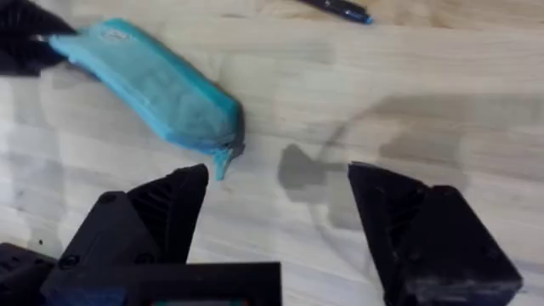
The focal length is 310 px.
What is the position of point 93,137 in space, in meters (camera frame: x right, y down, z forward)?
(-0.256, -0.016, 0.438)

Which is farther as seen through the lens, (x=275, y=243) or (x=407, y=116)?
(x=275, y=243)

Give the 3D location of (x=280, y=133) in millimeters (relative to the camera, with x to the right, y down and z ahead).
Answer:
(6, -18, 362)

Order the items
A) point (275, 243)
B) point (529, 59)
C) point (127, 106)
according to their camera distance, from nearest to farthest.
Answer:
point (529, 59), point (275, 243), point (127, 106)

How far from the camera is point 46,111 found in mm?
460

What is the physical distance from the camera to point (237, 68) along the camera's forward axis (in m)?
0.371

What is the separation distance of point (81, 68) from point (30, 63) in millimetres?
98

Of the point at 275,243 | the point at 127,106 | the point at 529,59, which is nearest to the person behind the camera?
the point at 529,59

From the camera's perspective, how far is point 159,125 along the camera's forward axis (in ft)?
1.004

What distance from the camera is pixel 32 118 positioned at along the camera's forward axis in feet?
1.535

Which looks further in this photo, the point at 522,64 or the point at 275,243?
the point at 275,243

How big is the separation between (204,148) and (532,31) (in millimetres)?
334

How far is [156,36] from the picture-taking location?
0.399 meters

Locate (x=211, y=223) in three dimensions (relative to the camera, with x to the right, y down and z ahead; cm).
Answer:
(-8.2, 9.6, 39.6)

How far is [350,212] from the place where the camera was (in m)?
0.347

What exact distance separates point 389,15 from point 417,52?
48 millimetres

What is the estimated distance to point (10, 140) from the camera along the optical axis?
0.483 metres

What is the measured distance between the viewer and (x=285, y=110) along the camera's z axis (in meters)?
0.359

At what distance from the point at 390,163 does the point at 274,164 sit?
12.9cm

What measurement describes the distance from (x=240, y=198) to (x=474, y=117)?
0.268 m

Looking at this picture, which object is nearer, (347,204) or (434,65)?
(434,65)

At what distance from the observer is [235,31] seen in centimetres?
36.9

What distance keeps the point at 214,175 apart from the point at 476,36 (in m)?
0.318
